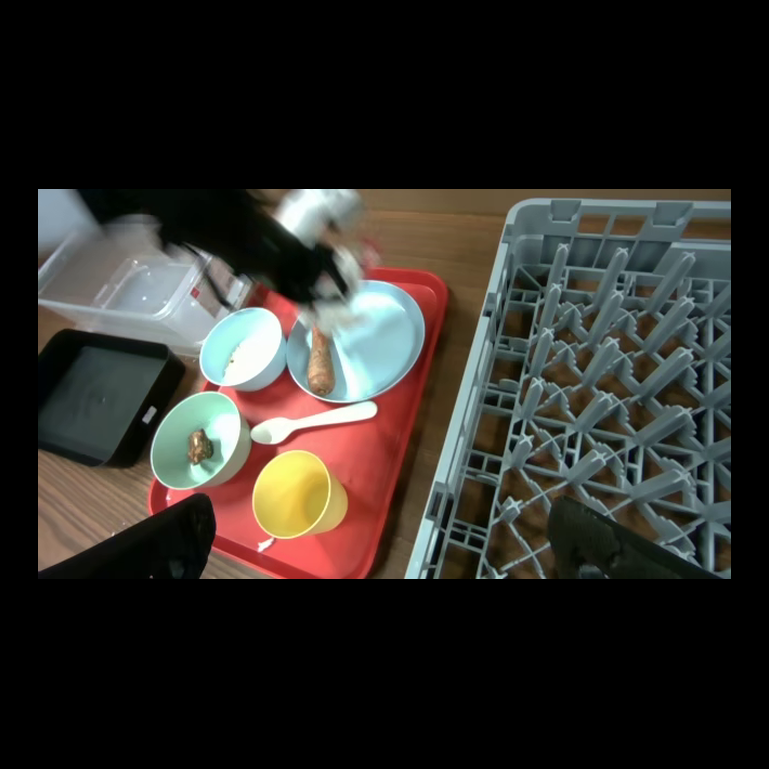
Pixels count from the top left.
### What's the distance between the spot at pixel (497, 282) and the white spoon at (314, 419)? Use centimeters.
25.3 centimetres

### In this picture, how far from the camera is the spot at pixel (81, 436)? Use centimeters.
51.1 centimetres

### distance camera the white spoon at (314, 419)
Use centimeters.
42.2 centimetres

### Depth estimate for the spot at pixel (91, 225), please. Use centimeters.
21.5 centimetres

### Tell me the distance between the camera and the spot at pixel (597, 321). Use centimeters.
36.2 centimetres

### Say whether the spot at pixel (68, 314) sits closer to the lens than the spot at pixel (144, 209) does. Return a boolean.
false

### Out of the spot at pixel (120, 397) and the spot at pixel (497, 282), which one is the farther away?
the spot at pixel (120, 397)

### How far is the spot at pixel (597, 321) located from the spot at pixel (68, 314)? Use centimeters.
73.2 centimetres

